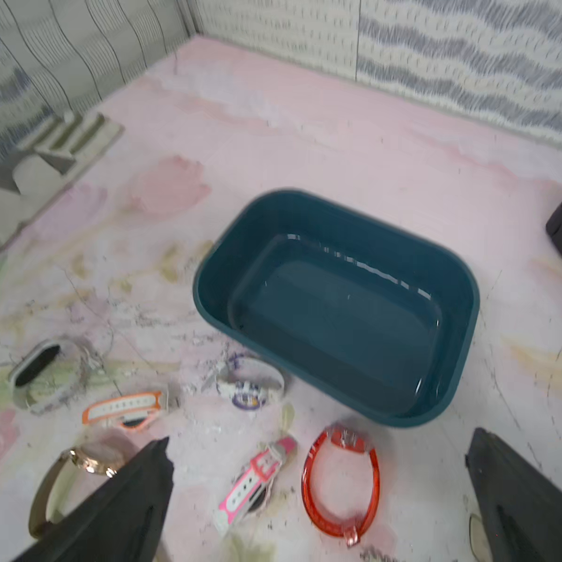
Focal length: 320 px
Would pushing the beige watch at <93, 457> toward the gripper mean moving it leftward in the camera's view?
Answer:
No
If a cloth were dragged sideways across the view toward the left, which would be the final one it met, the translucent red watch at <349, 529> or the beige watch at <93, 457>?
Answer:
The beige watch
